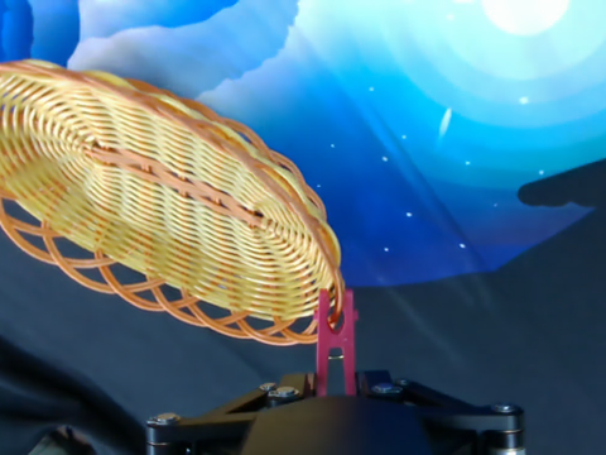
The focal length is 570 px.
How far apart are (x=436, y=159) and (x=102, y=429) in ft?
1.827

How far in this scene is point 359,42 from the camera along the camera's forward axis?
22.6cm

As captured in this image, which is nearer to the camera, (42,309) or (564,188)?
(564,188)

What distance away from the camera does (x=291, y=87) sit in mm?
252

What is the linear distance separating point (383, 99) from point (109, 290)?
195 mm

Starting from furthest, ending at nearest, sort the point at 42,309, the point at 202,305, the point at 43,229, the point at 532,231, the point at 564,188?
the point at 42,309 → the point at 202,305 → the point at 43,229 → the point at 532,231 → the point at 564,188

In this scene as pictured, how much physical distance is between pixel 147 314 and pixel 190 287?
12.1 centimetres

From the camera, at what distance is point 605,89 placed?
20.6 cm

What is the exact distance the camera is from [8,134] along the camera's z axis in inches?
12.02

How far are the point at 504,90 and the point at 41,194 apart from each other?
0.251 meters

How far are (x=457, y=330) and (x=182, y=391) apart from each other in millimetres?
291

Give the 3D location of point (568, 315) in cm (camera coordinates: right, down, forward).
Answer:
(14.3, 4.7, 29.8)

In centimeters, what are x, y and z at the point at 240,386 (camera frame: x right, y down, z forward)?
(-5.2, 13.4, 48.4)

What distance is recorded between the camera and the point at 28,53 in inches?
11.47

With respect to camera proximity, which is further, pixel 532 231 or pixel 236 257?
pixel 236 257

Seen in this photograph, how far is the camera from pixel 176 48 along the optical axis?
258mm

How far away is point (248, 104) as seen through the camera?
267 mm

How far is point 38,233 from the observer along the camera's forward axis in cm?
33.0

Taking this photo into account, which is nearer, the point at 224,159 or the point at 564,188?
the point at 564,188

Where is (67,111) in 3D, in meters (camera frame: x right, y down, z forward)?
(-0.117, -0.057, 0.294)

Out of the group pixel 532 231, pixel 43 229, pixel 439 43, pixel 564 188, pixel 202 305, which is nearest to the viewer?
pixel 439 43

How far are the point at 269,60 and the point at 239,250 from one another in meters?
0.121

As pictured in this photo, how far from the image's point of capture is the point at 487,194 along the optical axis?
26.0 cm
